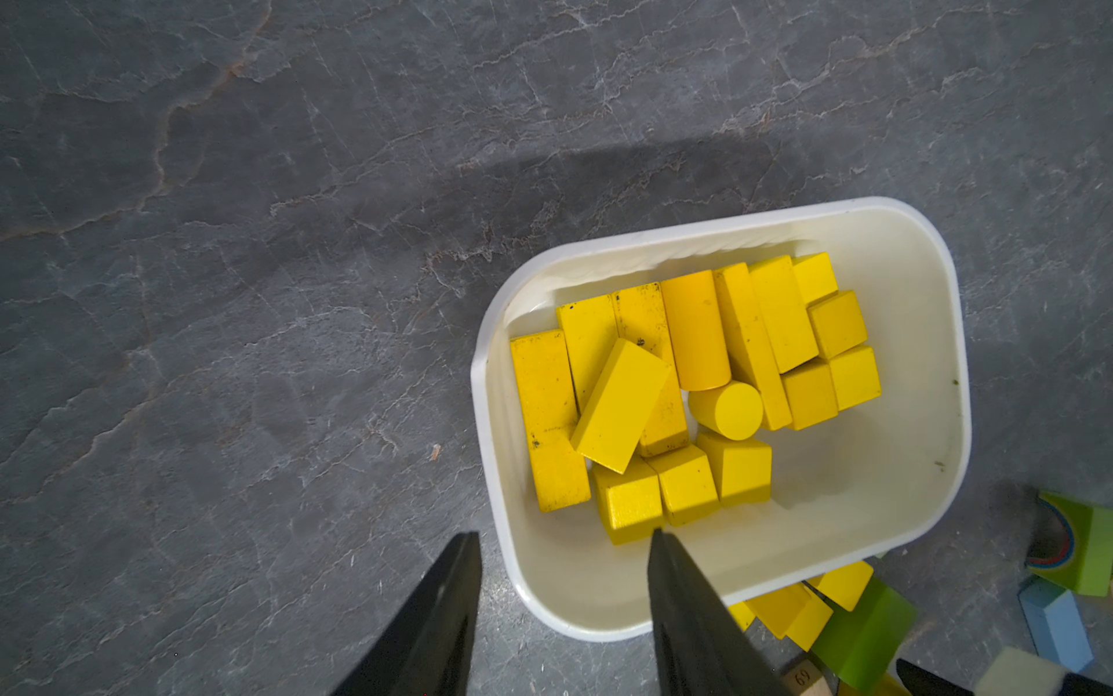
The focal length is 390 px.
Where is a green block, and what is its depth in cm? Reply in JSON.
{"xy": [864, 634], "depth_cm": 23.9}
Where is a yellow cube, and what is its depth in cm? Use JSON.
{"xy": [836, 315], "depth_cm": 22.2}
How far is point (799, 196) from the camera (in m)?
0.251
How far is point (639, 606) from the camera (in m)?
0.178
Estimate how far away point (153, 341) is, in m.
0.192
